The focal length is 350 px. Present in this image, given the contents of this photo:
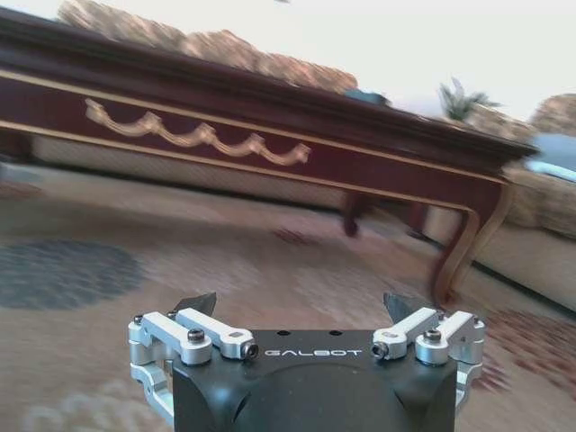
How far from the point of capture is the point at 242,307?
81.5 centimetres

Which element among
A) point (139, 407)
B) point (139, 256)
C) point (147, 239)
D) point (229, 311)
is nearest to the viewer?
point (139, 407)

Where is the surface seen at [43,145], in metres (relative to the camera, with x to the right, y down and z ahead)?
(-1.154, -0.351, 1.677)

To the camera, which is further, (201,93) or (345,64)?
(345,64)

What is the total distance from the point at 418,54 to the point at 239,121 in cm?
275.5

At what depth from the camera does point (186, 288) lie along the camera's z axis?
84.8cm

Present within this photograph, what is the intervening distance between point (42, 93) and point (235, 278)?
59.6 centimetres

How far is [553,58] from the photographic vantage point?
286.7cm

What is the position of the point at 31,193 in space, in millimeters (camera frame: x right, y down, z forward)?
(-942, -91, 1301)

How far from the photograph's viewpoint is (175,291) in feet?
2.70

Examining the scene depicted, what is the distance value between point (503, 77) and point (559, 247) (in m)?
2.60

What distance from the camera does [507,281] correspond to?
58.54 inches

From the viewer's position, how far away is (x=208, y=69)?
687 millimetres

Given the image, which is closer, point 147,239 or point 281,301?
point 281,301

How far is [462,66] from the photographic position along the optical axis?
3.05m

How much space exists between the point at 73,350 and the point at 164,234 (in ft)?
2.10

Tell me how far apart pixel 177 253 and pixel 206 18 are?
7.048ft

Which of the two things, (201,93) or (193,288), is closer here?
(201,93)

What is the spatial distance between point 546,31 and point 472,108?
102.8 centimetres

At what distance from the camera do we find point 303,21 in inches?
105.10

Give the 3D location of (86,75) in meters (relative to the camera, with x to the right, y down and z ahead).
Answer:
(-0.376, -0.273, 0.666)

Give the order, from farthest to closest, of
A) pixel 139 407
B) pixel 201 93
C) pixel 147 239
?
pixel 147 239
pixel 201 93
pixel 139 407

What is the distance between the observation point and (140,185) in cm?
181.8
